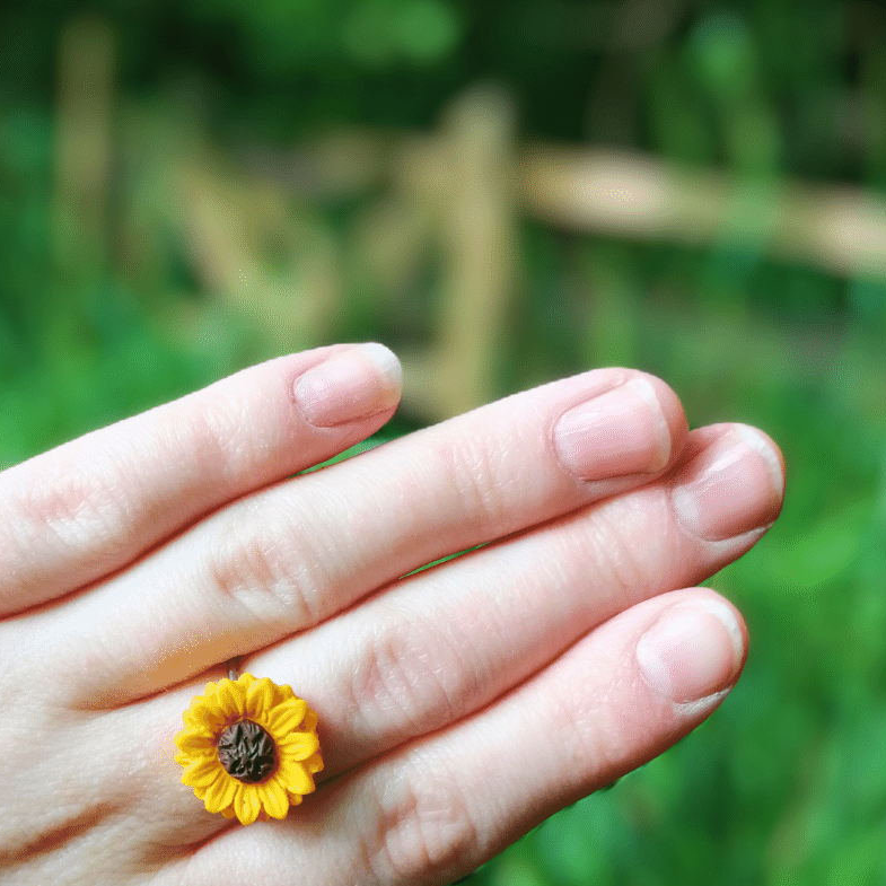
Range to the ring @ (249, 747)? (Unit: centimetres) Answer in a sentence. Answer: The range from the camera to the ring @ (249, 747) is 17.4 centimetres.
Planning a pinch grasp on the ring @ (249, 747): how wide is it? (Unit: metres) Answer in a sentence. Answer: The ring @ (249, 747) has a width of 0.016 metres.
